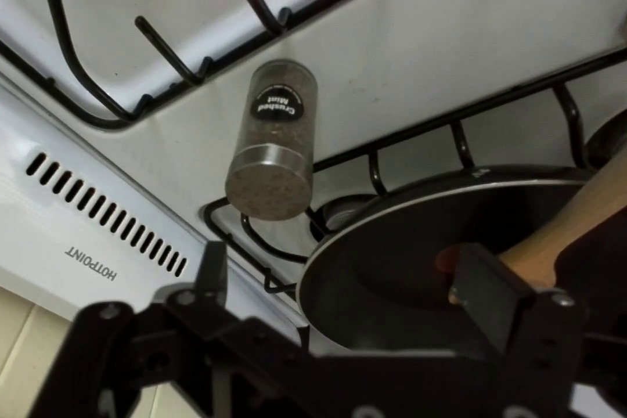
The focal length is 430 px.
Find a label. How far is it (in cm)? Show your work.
Position in the image: (277, 106)
Opposite edges: (252, 103), (302, 103)
Span in the image = 302 − 252 = 50 px
Physical span ≈ 2.7 cm
Depth = focal length × physical span / span in the image = 430 × 2.7 / 50 = 23.2 cm
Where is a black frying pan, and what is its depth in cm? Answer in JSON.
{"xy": [373, 288], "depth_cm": 39.2}
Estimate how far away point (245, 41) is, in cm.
26.1
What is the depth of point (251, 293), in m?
0.477
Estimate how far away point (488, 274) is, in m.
0.136
